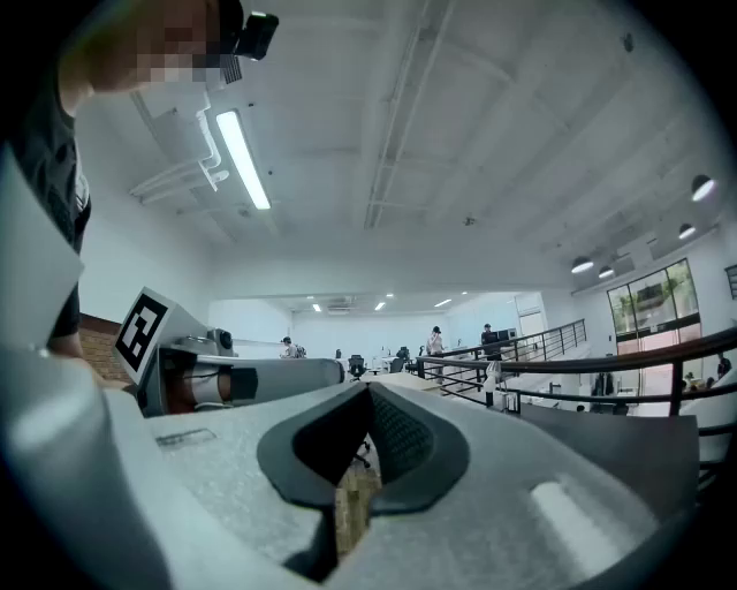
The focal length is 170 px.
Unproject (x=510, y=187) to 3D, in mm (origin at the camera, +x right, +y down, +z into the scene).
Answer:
(2614, -2008, 2391)

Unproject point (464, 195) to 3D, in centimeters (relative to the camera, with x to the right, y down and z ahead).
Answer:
(174.6, -184.5, 272.1)

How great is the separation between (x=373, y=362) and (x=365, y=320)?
59.63 inches

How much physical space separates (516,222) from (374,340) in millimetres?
5490

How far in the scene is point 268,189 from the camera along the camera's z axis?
2.08m

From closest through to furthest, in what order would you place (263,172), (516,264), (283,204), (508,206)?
(263,172)
(283,204)
(508,206)
(516,264)

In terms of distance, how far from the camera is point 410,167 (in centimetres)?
218.3

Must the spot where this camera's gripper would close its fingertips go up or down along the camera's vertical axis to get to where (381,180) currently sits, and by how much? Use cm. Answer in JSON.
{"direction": "up", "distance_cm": 169.8}

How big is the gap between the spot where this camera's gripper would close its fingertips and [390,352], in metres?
6.24

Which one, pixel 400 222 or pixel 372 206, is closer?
pixel 372 206

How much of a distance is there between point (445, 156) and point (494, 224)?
235.5cm

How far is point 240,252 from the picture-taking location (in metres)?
2.73

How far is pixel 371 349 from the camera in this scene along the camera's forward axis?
235.77 inches

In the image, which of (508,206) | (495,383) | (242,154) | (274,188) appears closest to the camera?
(495,383)

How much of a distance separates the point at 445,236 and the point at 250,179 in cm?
343.1

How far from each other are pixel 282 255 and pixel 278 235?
1.176ft

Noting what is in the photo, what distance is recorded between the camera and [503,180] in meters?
2.28

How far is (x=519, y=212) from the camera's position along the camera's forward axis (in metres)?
2.95

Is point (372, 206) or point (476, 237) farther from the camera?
point (476, 237)

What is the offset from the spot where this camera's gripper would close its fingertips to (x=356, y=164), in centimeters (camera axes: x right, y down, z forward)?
(-17.5, -178.8, 187.3)

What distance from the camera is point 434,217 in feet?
10.19

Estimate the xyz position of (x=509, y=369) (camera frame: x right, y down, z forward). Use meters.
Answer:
(1.117, 0.595, 1.109)

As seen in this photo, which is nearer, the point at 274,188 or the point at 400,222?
the point at 274,188

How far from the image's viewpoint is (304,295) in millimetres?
2778

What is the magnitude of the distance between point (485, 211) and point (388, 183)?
2.38m

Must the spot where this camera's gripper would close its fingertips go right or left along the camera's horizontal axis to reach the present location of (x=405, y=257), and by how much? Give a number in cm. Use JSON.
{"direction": "right", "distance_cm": 67.2}

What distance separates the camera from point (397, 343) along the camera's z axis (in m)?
6.03
